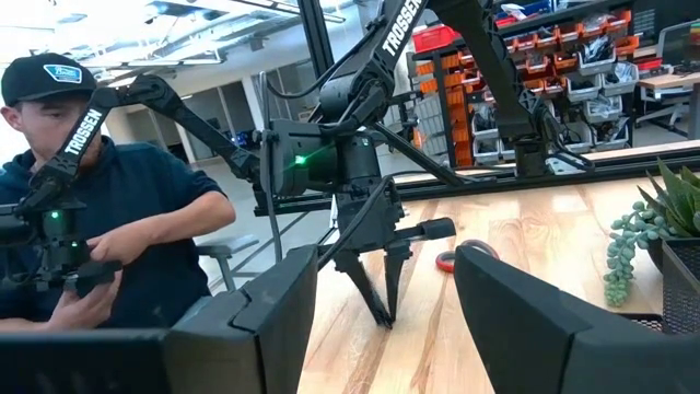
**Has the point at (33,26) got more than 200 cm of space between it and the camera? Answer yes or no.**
Yes.

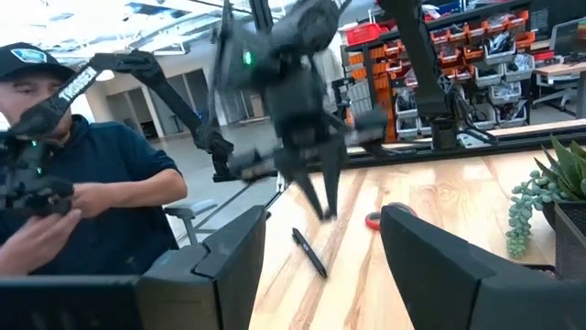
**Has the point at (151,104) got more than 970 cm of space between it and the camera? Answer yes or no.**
No.

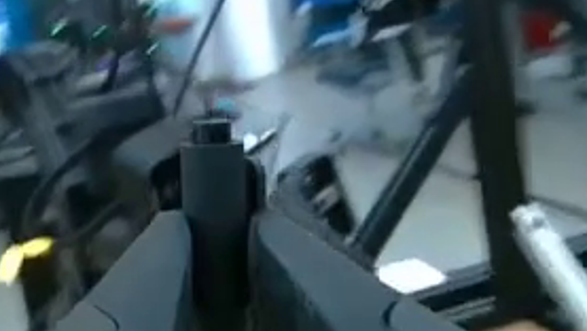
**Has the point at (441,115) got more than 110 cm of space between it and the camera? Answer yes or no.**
No.

